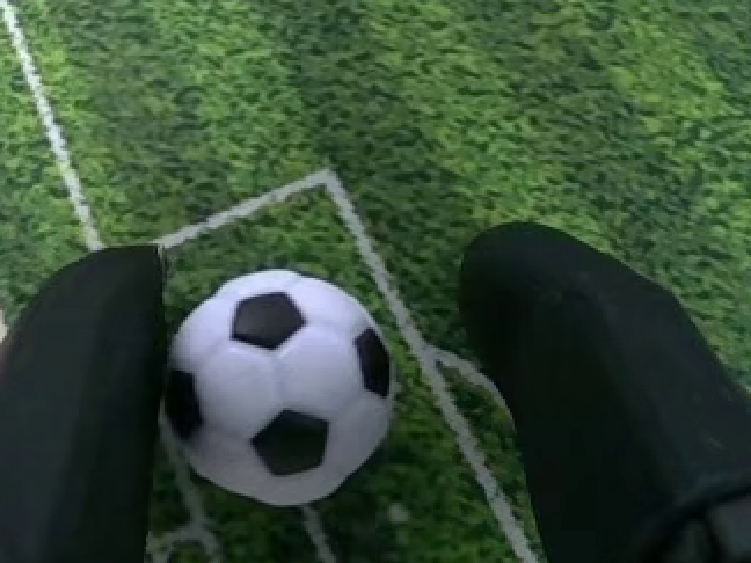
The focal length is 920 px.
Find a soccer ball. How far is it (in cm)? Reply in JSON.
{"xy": [274, 383], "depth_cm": 8.4}
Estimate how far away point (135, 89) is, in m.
0.12
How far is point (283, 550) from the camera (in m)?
0.10
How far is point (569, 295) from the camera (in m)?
0.08
